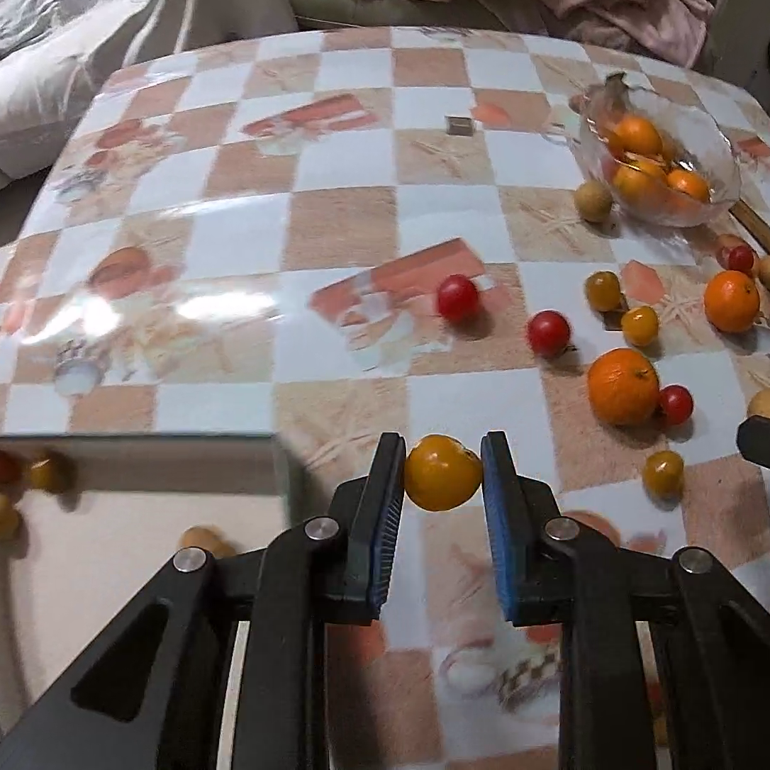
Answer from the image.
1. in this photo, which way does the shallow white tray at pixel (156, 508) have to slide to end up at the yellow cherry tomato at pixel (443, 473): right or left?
right
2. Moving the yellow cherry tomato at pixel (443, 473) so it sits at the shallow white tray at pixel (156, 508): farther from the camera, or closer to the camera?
farther
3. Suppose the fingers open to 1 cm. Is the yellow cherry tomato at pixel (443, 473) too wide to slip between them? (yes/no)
Yes
